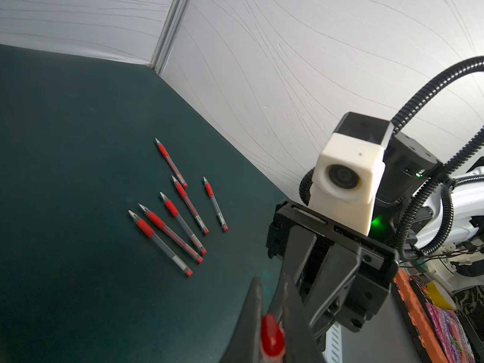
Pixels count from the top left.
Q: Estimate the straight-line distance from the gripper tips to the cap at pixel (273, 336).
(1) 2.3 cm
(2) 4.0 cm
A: (1)
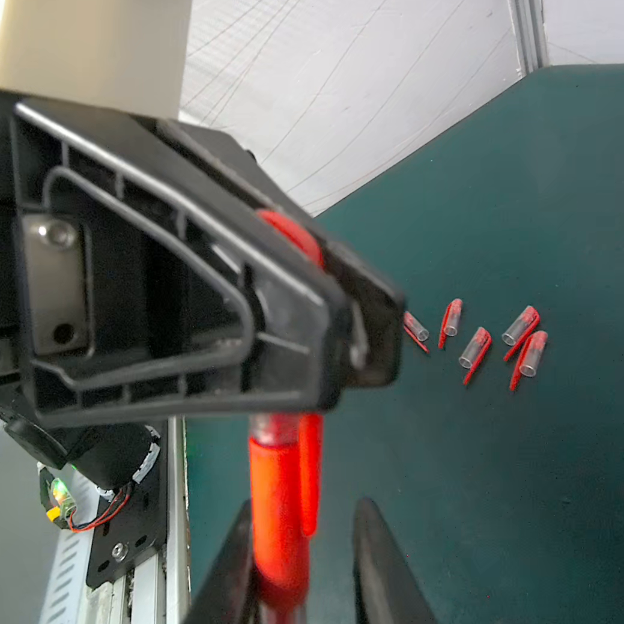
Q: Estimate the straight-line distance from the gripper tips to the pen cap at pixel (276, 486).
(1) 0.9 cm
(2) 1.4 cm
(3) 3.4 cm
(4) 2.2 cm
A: (3)
